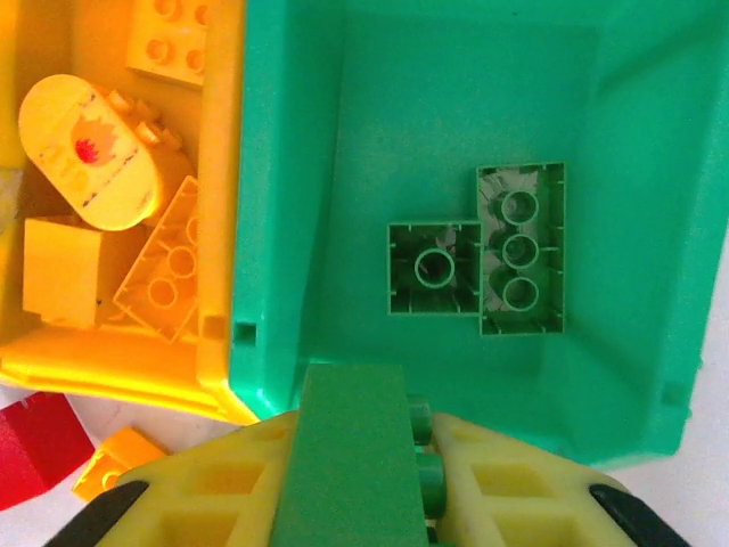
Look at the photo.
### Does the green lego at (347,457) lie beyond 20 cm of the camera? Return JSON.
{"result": false}

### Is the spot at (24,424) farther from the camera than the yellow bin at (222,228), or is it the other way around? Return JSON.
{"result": "spot at (24,424)"}

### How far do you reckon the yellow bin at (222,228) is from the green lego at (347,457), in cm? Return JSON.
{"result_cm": 7.5}

